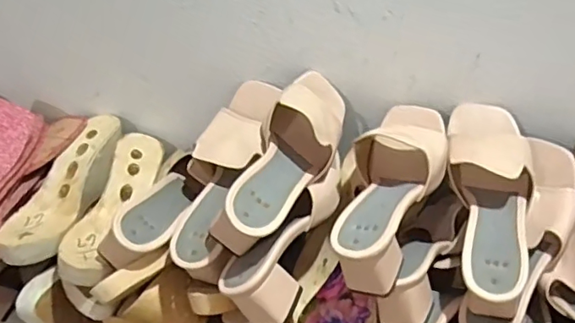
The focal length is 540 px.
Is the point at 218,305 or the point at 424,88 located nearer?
the point at 218,305

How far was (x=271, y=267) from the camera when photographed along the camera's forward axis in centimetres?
50.8

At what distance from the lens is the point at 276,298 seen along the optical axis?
1.669 ft

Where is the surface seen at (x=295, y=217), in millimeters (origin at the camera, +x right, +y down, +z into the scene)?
(8, 56, 541)

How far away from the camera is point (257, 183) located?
0.51m

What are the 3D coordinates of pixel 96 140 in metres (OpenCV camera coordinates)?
(-0.247, -0.027, 0.700)

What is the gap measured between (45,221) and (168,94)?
0.712 ft

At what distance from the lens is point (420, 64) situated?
1.988ft

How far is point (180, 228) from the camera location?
560 millimetres

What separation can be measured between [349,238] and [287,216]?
0.07 m

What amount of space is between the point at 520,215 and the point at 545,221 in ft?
0.14

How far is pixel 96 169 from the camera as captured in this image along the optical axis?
0.68 m

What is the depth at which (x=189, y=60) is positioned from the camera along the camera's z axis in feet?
2.22

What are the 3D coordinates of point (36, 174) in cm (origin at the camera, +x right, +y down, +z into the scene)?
(-31.8, 1.7, 68.6)

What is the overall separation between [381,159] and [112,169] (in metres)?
0.34

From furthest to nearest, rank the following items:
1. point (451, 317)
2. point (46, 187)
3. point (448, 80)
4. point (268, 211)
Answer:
point (46, 187) → point (448, 80) → point (451, 317) → point (268, 211)

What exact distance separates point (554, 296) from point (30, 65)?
0.71 meters

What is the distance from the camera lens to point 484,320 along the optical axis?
53.8 cm

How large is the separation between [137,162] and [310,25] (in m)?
0.28

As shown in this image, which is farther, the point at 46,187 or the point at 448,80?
the point at 46,187

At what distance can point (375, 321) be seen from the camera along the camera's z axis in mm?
537

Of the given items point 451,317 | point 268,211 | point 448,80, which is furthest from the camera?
point 448,80

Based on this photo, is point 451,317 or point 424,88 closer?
point 451,317
